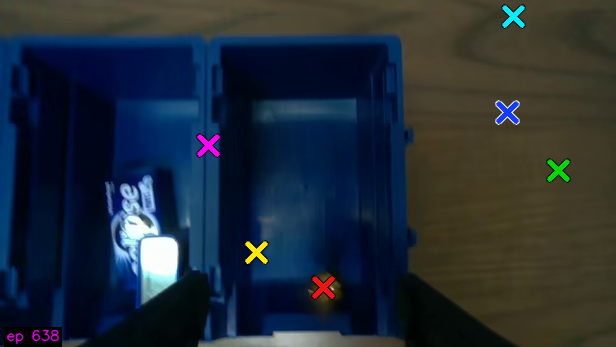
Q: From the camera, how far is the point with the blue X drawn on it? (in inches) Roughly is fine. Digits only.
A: 10
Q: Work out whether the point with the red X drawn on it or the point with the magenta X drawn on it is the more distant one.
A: point with the red X drawn on it
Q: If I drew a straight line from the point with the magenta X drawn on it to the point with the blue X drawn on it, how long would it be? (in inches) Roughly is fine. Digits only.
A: 9
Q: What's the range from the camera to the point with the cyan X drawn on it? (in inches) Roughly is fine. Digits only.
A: 10
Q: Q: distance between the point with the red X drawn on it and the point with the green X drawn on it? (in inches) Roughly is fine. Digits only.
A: 8
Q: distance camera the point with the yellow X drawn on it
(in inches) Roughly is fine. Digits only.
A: 9
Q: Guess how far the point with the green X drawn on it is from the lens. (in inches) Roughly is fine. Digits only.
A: 10
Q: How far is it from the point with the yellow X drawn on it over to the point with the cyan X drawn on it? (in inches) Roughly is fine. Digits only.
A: 11
